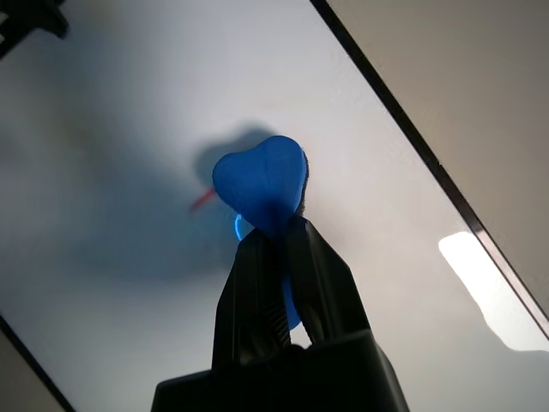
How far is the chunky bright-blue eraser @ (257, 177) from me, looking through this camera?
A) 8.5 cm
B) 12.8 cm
B) 12.8 cm

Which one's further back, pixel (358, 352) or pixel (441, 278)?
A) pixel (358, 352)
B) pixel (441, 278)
B) pixel (441, 278)

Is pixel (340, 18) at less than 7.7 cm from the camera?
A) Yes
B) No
B) No

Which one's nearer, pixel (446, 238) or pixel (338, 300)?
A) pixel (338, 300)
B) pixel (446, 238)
A) pixel (338, 300)

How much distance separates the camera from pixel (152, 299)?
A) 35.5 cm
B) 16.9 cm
B) 16.9 cm

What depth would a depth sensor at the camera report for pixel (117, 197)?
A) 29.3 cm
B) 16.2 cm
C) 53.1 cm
B) 16.2 cm

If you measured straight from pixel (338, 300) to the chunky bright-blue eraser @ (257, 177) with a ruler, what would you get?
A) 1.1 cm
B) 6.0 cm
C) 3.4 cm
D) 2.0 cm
B) 6.0 cm

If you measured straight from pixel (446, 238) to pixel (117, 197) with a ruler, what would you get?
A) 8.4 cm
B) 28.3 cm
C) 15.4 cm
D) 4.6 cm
C) 15.4 cm

